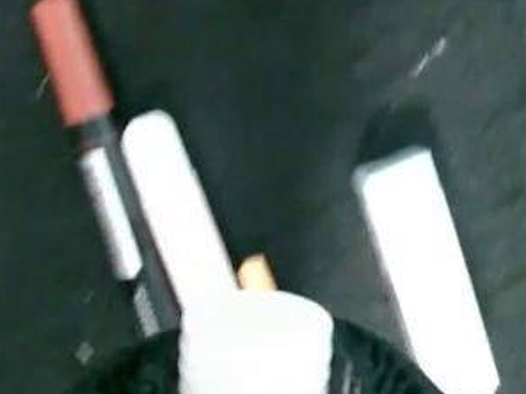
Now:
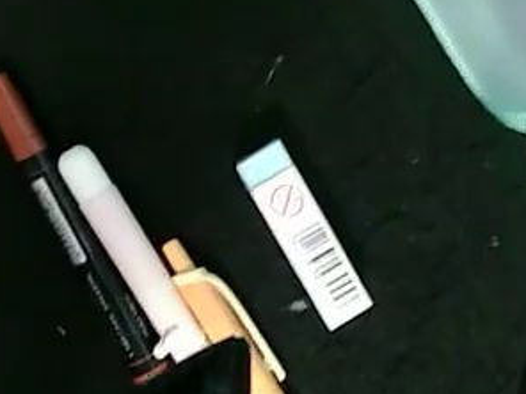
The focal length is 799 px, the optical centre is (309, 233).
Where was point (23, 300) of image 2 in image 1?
[42, 305]
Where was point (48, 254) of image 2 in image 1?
[84, 253]
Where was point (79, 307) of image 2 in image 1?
[113, 325]
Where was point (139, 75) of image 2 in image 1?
[252, 31]
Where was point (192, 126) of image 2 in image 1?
[308, 113]
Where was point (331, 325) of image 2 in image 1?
out of view
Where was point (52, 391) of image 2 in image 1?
out of view
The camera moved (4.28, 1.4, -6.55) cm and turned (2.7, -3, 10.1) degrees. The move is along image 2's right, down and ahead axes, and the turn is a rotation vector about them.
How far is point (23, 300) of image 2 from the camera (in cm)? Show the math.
Same point in image 1: (42, 305)
Lens distortion: small
Corrected for the turn = (42, 305) rotated by (-2.7, 3, -10.1) degrees = (106, 383)
Shift in x = 106 − 23 = 83 px
Pixels from centre = 106 − 309 = -203 px
Depth = (focal length × move right − pixels from centre × move ahead) / shift = (799 × 4.28 − (-203) × (-6.55)) / 83 = (3419.72 − 1329.65) / 83 = 2090.07 / 83 = 25.2 cm
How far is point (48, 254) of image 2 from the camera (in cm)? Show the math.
Same point in image 1: (84, 253)
Lens distortion: small
Corrected for the turn = (84, 253) rotated by (-2.7, 3, -10.1) degrees = (138, 325)
Shift in x = 138 − 48 = 90 px
Pixels from centre = 138 − 309 = -171 px
Depth = (focal length × move right − pixels from centre × move ahead) / shift = (799 × 4.28 − (-171) × (-6.55)) / 90 = (3419.72 − 1120.05) / 90 = 2299.67 / 90 = 25.6 cm
